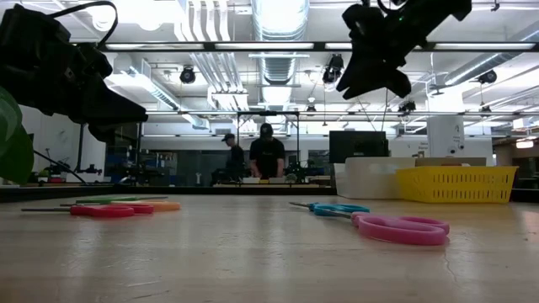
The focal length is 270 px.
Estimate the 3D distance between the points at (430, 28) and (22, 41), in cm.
58.4
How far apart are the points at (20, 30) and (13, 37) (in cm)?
1.3
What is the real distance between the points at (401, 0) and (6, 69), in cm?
58.9
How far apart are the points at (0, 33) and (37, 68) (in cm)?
16.1
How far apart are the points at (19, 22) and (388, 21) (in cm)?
53.8
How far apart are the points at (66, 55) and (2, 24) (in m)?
0.171
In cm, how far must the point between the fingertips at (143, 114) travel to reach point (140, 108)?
1.4
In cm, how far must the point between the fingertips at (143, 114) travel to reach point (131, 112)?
2.0
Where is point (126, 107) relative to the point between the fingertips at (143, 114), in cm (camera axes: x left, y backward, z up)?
1.5, 2.0, 0.8
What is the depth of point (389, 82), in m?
0.447
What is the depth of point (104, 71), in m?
0.440
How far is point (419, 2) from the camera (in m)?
0.402
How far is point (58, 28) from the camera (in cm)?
41.2
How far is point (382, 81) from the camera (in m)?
0.443
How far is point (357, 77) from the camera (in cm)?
43.0
